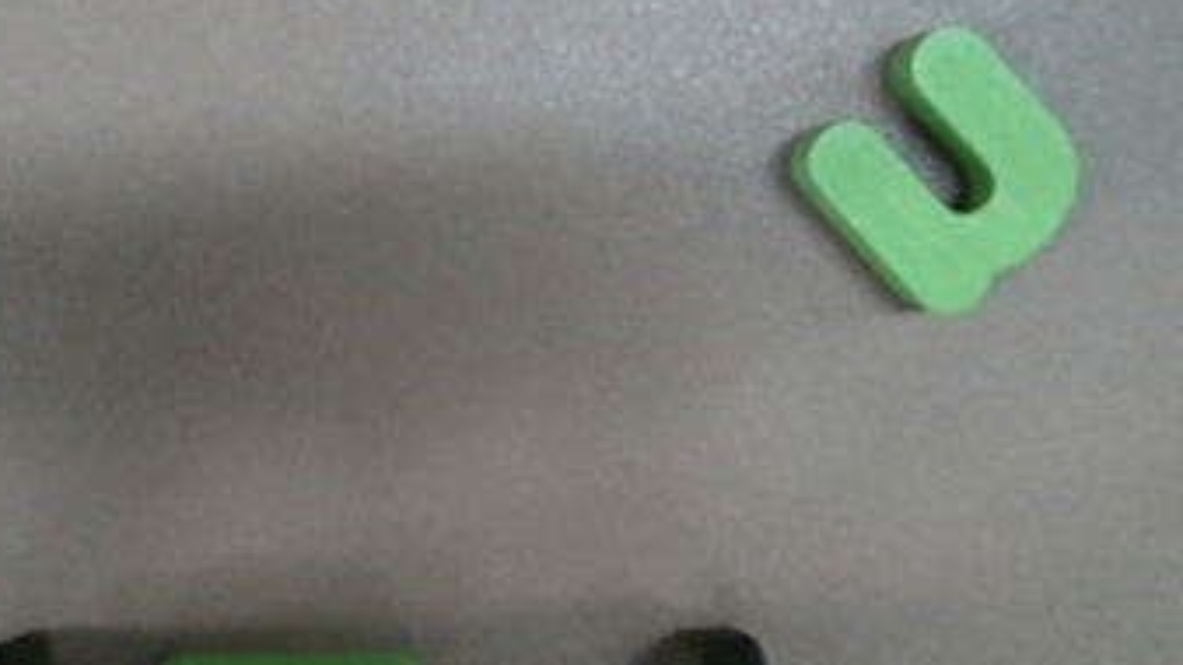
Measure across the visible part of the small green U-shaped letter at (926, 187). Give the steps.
Real size ≈ 2.4 cm
Edges: (859, 250), (1032, 91)
Apparent size = √((1032 − 859)² + (250 − 91)²) = 235 px
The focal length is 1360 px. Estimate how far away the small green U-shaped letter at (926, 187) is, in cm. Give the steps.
Distance = focal length × real size ÷ apparent size = 1360 × 2.4 ÷ 235 = 13.9 cm
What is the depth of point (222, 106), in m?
0.147
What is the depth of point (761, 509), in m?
0.149
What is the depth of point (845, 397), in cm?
14.8
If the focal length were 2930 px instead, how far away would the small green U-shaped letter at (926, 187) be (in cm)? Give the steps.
Distance = focal length × real size ÷ apparent size = 2930 × 2.4 ÷ 235 = 29.9 cm
